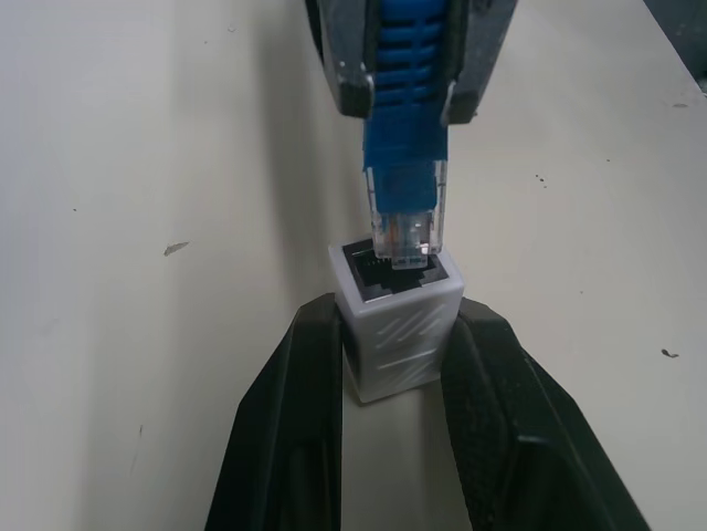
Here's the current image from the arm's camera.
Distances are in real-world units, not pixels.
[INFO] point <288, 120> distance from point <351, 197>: 3.7 centimeters
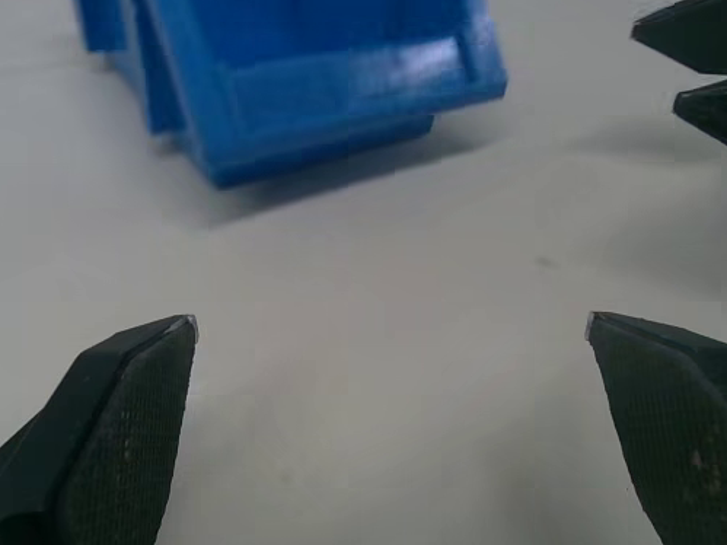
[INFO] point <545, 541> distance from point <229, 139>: 12.7 centimeters
